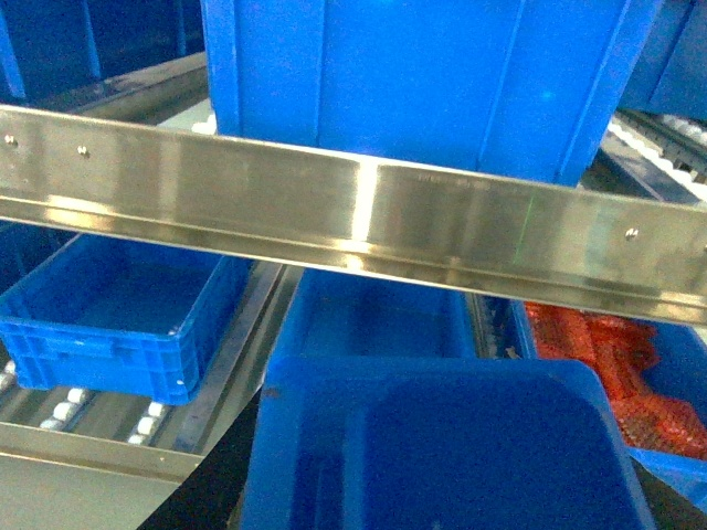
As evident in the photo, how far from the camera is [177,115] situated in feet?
1.66

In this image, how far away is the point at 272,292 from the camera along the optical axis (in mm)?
1052

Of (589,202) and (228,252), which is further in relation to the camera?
(228,252)

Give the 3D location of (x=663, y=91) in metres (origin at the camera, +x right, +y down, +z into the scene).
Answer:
(0.493, -0.303, 0.723)

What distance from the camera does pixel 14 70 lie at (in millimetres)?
365

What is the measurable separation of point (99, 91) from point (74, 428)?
622 millimetres

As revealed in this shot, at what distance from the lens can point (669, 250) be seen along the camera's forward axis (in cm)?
32.8

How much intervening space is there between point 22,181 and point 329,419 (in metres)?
0.41

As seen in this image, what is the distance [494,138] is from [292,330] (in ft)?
1.68

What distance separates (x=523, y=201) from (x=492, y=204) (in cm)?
2.1

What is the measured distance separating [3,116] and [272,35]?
0.687ft

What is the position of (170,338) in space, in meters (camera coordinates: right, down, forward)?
(-0.306, 0.101, 0.703)

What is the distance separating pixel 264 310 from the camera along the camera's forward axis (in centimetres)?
100.2

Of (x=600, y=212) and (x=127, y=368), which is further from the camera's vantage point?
(x=127, y=368)

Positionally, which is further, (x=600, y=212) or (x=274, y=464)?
(x=600, y=212)

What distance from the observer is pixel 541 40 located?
1.009 ft

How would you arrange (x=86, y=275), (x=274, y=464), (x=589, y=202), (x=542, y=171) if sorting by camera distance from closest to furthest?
(x=274, y=464) → (x=589, y=202) → (x=542, y=171) → (x=86, y=275)

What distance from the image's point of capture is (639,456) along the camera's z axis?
55.5 cm

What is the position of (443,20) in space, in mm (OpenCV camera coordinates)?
(56, -177, 306)

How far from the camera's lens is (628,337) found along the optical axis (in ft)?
2.95

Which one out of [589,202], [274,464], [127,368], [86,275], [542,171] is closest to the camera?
[274,464]

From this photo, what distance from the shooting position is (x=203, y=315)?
0.80m

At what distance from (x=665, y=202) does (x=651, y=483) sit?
1.005 ft
